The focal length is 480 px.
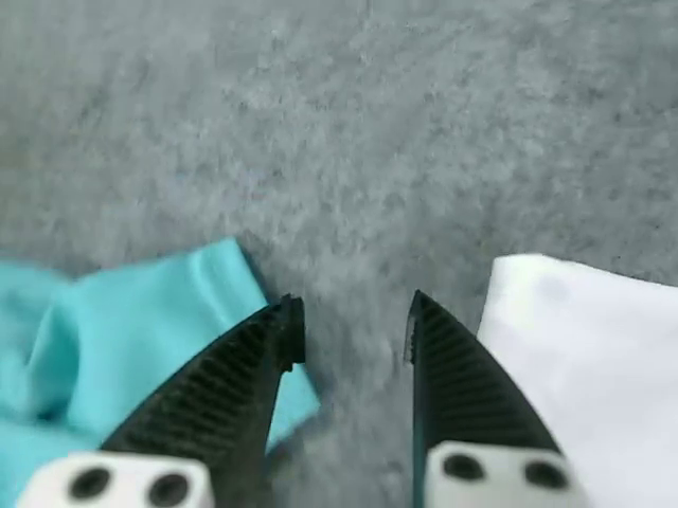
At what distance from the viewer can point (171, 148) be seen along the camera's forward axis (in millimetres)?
175

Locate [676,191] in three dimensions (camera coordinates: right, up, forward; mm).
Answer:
(128, 21, 180)

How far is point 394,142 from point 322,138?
0.026 meters

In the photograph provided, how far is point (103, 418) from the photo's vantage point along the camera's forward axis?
14.1cm

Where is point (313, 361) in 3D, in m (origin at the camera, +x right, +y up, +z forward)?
(-0.007, -0.042, 0.176)

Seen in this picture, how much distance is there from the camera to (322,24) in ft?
0.572

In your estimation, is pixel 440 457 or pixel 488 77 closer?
pixel 440 457

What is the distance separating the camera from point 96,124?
0.568ft

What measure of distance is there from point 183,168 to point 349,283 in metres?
0.073

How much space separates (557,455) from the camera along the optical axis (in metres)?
0.080

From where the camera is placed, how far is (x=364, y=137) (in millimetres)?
175

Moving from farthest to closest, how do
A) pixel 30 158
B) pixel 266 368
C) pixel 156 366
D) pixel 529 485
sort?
1. pixel 30 158
2. pixel 156 366
3. pixel 266 368
4. pixel 529 485

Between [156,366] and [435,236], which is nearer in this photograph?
[156,366]

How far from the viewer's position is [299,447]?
17.6cm

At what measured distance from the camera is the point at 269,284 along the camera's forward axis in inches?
6.90

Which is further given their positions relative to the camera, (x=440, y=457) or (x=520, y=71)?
(x=520, y=71)

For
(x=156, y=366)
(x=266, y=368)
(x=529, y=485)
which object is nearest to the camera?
(x=529, y=485)

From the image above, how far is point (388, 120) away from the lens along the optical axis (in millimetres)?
176

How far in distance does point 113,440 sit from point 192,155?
11.5 cm

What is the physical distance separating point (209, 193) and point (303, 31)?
0.222 feet

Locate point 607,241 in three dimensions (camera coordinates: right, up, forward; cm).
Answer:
(10.2, 0.2, 17.9)

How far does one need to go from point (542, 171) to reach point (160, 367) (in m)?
0.148

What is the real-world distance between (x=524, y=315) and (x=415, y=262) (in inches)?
1.61
